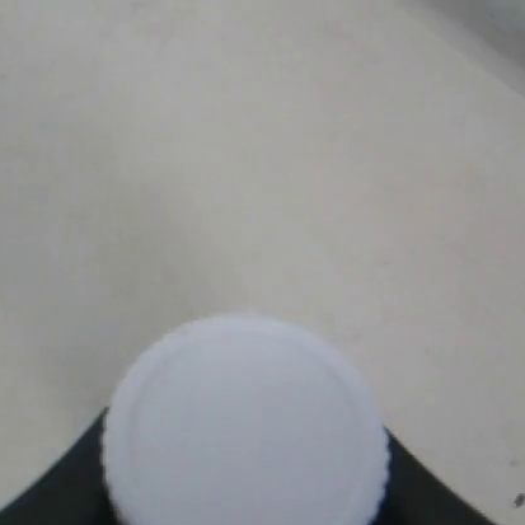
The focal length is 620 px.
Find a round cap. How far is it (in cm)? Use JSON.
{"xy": [244, 420], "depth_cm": 7.3}
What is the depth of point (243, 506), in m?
0.067
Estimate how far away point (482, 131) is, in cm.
19.8
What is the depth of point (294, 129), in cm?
20.5
